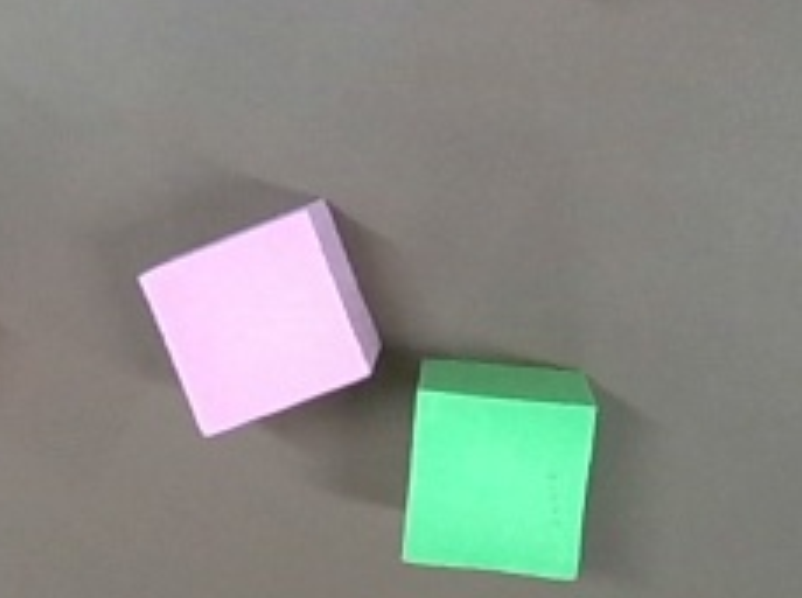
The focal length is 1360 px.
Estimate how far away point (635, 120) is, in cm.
49.0
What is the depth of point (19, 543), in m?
0.55
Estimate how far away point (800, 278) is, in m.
0.49
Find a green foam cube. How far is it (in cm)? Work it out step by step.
Pixel: (502, 431)
Endpoints: (410, 458), (588, 477)
Span in pixels = √((588 − 410)² + (477 − 458)²) = 179 px
True span ≈ 6.0 cm
Depth = focal length × true span ÷ span in pixels = 1360 × 6.0 ÷ 179 = 45.6 cm
